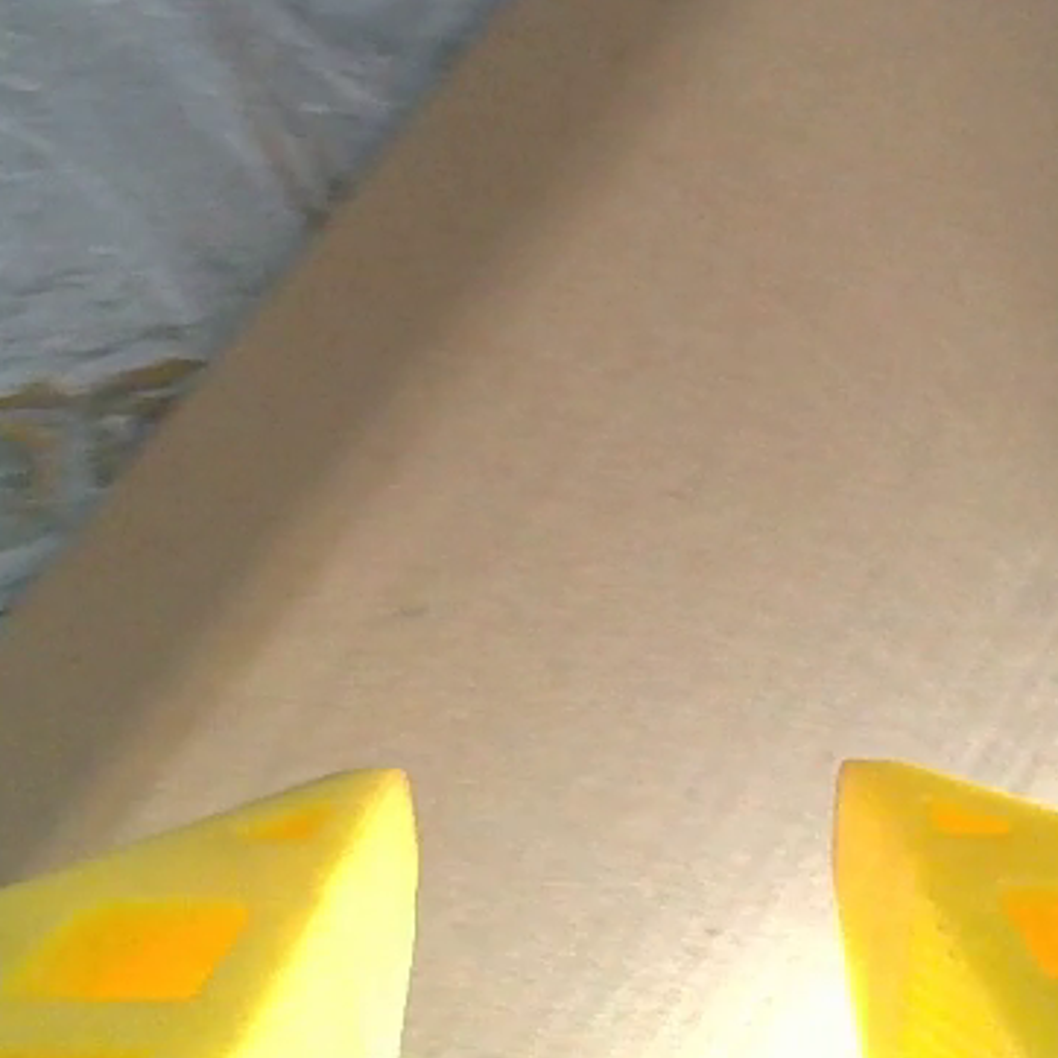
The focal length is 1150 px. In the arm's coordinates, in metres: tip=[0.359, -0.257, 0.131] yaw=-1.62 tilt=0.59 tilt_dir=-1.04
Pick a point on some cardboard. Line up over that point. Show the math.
Cardboard: pixel (778, 387)
Going straight down, the gripper lands at: (389, 623)
Error right in the image ~ 0.059 m
Error up in the image ~ 0.027 m
Image right, in the arm's axes = (cos(yaw), sin(yaw)) = (cos(-1.62), sin(-1.62)) = (-0.049, -0.999)
Image up, in the arm's axes = (-sin(yaw), cos(yaw)) = (0.999, -0.049)
Move = error right * image right + error up * image up = 0.059 * (-0.049, -0.999) + 0.027 * (0.999, -0.049) = (0.024, -0.060) m
Goal = tip + move = (0.359, -0.257) + (0.024, -0.060) = (0.383, -0.317) m
Length of the move = sqrt(0.024**2 + (-0.060)**2) = 0.065 m
Lined up to begin with (within 0.02 m)? 0.065 >= 0.02, so no
